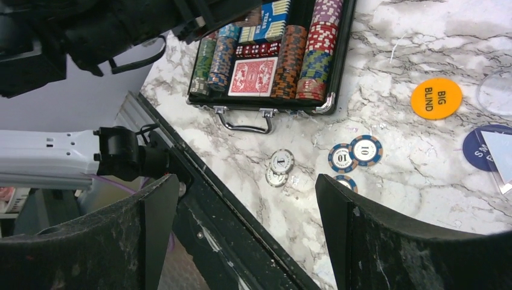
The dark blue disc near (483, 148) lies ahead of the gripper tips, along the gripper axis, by 8.4 centimetres.
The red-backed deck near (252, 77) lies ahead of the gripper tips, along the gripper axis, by 28.6 centimetres.
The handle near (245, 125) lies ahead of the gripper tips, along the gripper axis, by 24.0 centimetres.
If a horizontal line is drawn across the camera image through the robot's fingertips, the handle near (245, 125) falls above it.
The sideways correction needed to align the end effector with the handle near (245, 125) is 1.5 centimetres left.
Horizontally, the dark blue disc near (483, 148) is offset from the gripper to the right.
